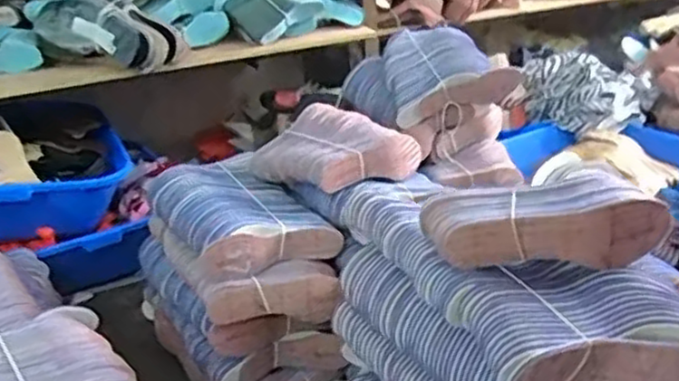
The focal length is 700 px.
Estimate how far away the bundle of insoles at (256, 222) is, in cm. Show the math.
Opposite edges: (147, 188), (342, 243)
Physical size ~ 36.4 cm
Apparent size = sqrt((342 - 147)**2 + (243 - 188)**2) = 203 px
Distance = focal length * physical size / apparent size = 700 * 36.4 / 203 = 125.5 cm
